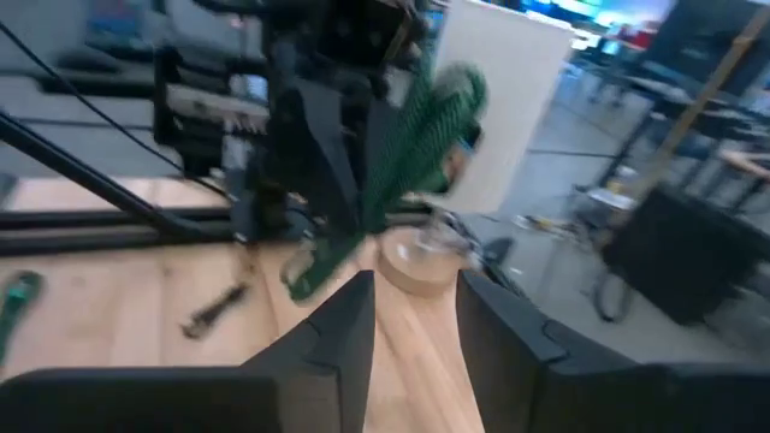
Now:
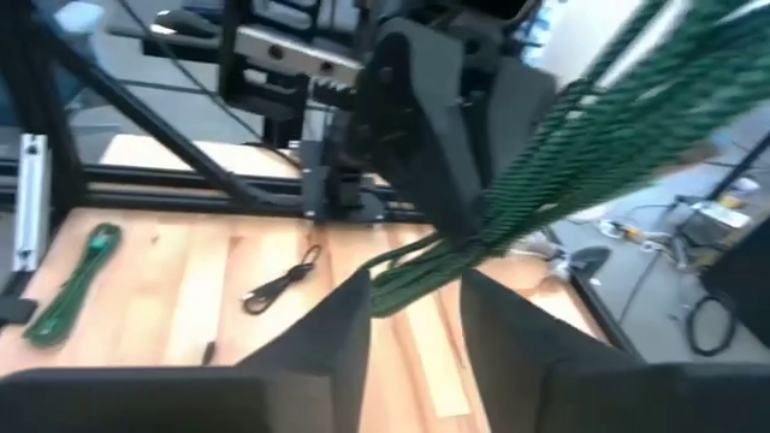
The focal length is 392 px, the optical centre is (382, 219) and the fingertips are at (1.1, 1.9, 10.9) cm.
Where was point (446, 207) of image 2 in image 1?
[337, 209]
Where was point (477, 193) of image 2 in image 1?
[354, 195]
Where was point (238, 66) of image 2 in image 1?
[171, 120]
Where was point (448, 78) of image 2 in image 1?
[331, 117]
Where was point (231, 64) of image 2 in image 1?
[163, 115]
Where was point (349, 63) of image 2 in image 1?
[259, 108]
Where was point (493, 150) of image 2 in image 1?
[367, 164]
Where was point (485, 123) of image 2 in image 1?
[363, 145]
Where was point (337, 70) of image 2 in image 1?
[250, 115]
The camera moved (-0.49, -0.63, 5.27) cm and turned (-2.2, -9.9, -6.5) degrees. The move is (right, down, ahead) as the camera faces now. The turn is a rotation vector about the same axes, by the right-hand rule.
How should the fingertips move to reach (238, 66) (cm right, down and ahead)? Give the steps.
Match in image 1: (171, 120)
Lens distortion: small
With the camera's turn undone = (171, 120) rotated by (2.2, 9.9, 6.5) degrees = (262, 93)
Disparity in y = 93 - 66 = 27 px
Pixels from centre = 93 - 219 = -126 px
Depth = (focal length * move down - pixels from centre * move ahead) / disparity = (392 * (-0.63) - (-126) * 5.27) / 27 = (-246.96 - (-664.02)) / 27 = 417.06 / 27 = 15.4 cm
Right of the camera = (x - centre x) * depth / focal length = (238 - 382) * 15.4 / 392 = -5.7 cm
Down from the camera = (y - centre y) * depth / focal length = (66 - 219) * 15.4 / 392 = -6.0 cm
From the fingertips = (right, down, depth) - fingertips = (-5.7, -6.0, 15.4) - (1.1, 1.9, 10.9) = (-6.8, -7.9, 4.5) cm
If I closed now, would that point be between the fingertips? no
